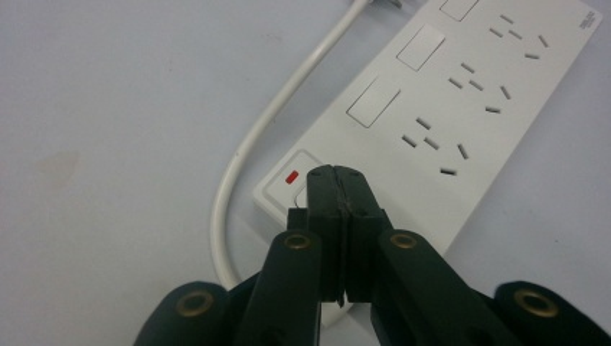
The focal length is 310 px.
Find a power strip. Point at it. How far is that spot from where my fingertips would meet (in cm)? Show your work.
Where the fingertips would meet: at (329, 190), depth: about 11.2 cm
Power strip: at (425, 124), depth: about 15.6 cm
Forward = object depth - fingertip depth = 15.6 - 11.2 = 4.4 cm
Right of the fingertips: about 5.1 cm
Down from the fingertips: about -3.0 cm
Total distance = sqrt(forward^2 + right^2 + down^2) = sqrt(4.4^2 + 5.1^2 + (-3.0)^2) = 7.4 cm
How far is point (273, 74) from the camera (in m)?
0.190
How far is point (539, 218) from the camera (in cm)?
16.9
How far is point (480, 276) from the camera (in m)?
0.159
